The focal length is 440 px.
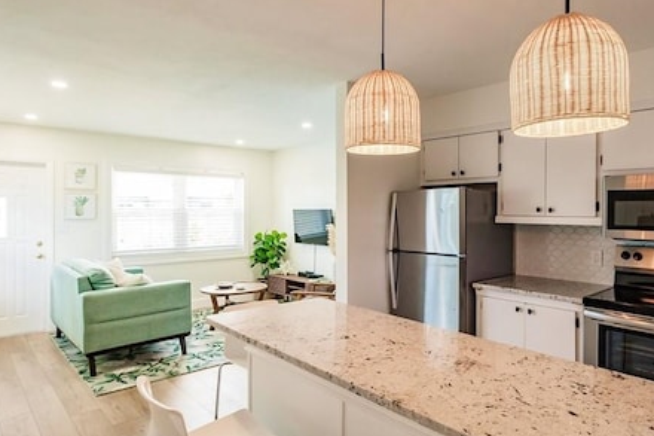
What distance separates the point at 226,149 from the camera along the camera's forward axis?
698cm

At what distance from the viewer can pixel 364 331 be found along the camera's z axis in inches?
71.3

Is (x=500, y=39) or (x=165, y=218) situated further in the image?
(x=165, y=218)

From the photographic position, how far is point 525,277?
3400 mm

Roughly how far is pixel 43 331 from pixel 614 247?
20.0 ft

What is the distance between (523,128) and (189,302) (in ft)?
13.7

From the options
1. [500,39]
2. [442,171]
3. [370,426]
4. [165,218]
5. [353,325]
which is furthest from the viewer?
[165,218]

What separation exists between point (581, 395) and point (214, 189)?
6.40 m

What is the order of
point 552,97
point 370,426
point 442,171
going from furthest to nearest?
point 442,171, point 370,426, point 552,97

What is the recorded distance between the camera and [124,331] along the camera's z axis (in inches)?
168

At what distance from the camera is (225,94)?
3.90 m

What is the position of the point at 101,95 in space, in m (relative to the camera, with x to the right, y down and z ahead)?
(-1.94, -1.06, 4.05)

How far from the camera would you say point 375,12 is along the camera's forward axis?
7.31ft

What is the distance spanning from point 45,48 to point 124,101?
1357 mm

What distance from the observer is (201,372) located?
405 centimetres

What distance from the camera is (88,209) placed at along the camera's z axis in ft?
19.2

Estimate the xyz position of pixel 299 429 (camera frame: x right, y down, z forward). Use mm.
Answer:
(-97, 802, 1689)

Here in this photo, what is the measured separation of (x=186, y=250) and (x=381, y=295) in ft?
12.9

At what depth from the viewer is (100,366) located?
4309 mm

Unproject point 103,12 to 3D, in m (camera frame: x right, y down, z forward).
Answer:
(-1.12, -1.04, 2.36)

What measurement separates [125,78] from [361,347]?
2932mm

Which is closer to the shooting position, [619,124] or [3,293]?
[619,124]
